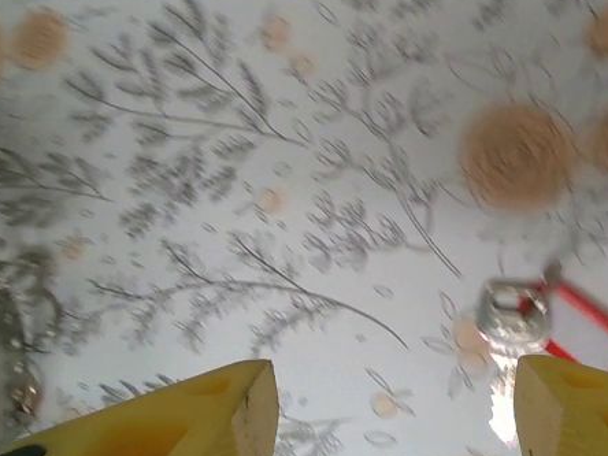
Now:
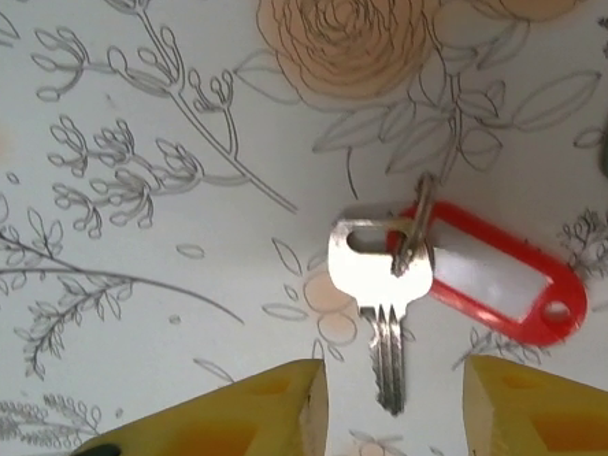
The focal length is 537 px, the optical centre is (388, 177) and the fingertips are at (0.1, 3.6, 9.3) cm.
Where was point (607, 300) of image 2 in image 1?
out of view
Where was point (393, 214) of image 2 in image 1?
[526, 288]
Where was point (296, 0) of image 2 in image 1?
[484, 146]
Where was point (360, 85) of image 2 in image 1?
[516, 202]
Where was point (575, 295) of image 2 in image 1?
out of view
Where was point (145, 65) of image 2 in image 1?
[384, 169]
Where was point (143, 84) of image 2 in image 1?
[379, 180]
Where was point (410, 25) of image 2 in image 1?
[553, 170]
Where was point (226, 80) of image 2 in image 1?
[432, 186]
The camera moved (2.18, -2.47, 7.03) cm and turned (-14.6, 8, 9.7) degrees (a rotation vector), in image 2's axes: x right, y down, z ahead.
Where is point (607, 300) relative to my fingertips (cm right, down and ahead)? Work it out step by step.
Match in image 1: out of view, so can't triangulate
Depth by eye: about 12.4 cm
Right of the camera = (x - centre x) * depth / focal length = (607 - 388) * 12.4 / 537 = 5.1 cm
Down from the camera = (y - centre y) * depth / focal length = (300 - 177) * 12.4 / 537 = 2.8 cm
From the fingertips = (right, down, depth) - fingertips = (5.1, 2.8, 12.4) - (0.1, 3.6, 9.3) = (5.0, -0.8, 3.1) cm
Between the fingers? no
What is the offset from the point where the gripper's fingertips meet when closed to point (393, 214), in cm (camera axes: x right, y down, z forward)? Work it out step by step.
Match in image 1: (526, 288)
Lens distortion: small
With the camera's turn undone = (526, 288) rotated by (14.6, -8, -9.7) degrees = (451, 131)
Disparity in y = 131 - 214 = -83 px
Pixels from centre = 131 - 177 = -46 px
Depth = (focal length * move down - pixels from centre * move ahead) / disparity = (537 * (-2.47) - (-46) * 7.03) / (-83) = (-1326.39 - (-323.38)) / (-83) = -1003.01 / (-83) = 12.1 cm
Right of the camera = (x - centre x) * depth / focal length = (393 - 388) * 12.1 / 537 = 0.1 cm
Down from the camera = (y - centre y) * depth / focal length = (214 - 177) * 12.1 / 537 = 0.8 cm
From the fingertips = (right, down, depth) - fingertips = (0.1, 0.8, 12.1) - (0.1, 3.6, 9.3) = (0.0, -2.8, 2.8) cm
Between the fingers? no
